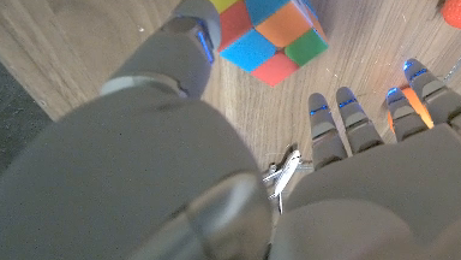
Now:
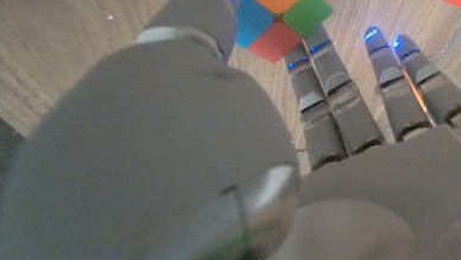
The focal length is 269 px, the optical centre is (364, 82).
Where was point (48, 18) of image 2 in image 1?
[92, 29]
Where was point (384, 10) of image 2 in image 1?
[390, 30]
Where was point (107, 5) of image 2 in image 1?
[140, 19]
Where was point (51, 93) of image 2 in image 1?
[87, 92]
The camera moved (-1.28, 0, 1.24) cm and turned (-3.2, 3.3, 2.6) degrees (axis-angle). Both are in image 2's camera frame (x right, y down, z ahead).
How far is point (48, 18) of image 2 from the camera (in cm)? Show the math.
Same point in image 1: (92, 29)
Lens distortion: small, but non-square pixels can throw off triangulation
Estimated depth ≈ 13.3 cm
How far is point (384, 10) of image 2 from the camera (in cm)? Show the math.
Same point in image 1: (390, 30)
Lens distortion: small, but non-square pixels can throw off triangulation
Estimated depth ≈ 27.7 cm
